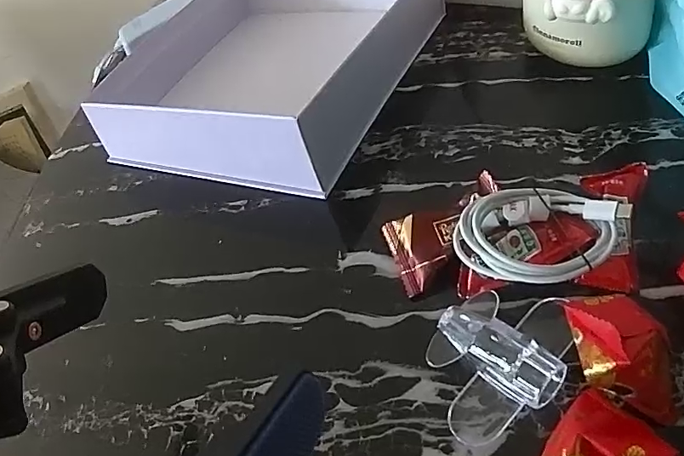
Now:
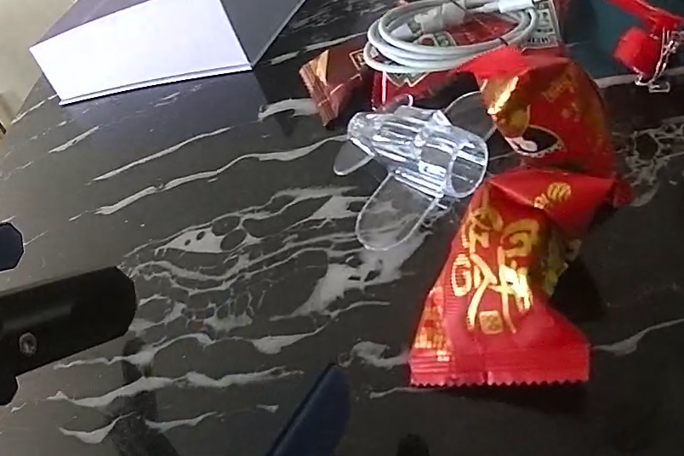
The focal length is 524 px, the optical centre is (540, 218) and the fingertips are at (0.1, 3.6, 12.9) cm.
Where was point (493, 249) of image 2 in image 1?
out of view
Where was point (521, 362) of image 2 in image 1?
out of view
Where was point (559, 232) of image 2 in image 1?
out of view
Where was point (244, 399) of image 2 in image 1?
out of view
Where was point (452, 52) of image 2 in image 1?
[541, 270]
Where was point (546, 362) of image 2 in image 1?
out of view
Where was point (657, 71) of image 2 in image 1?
out of view
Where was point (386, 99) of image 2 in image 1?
[471, 290]
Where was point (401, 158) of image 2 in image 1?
[490, 365]
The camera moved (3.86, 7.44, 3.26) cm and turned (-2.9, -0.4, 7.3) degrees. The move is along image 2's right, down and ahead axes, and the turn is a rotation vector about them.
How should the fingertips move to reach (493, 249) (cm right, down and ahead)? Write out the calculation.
In image 1: out of view, so can't triangulate
Depth by eye: about 13.3 cm
Right of the camera = (x - centre x) * depth / focal length = (493 - 540) * 13.3 / 524 = -1.2 cm
Down from the camera = (y - centre y) * depth / focal length = (249 - 218) * 13.3 / 524 = 0.8 cm
Offset = (right, down, depth) - fingertips = (-1.2, 0.8, 13.3) - (0.1, 3.6, 12.9) = (-1.3, -2.8, 0.4) cm
Between the fingers? no
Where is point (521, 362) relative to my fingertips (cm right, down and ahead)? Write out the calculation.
In image 1: out of view, so can't triangulate
Depth by eye: about 13.1 cm
Right of the camera = (x - centre x) * depth / focal length = (521 - 540) * 13.1 / 524 = -0.5 cm
Down from the camera = (y - centre y) * depth / focal length = (362 - 218) * 13.1 / 524 = 3.6 cm
Offset = (right, down, depth) - fingertips = (-0.5, 3.6, 13.1) - (0.1, 3.6, 12.9) = (-0.6, 0.0, 0.2) cm
Between the fingers? yes
